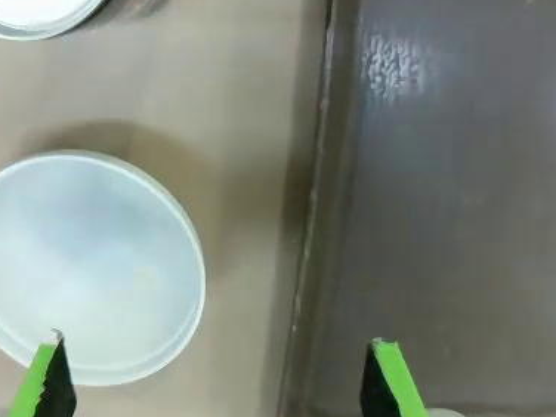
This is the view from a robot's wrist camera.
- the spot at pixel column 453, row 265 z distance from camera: 27.8 cm
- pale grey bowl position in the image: column 82, row 266
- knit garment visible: no
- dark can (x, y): not found
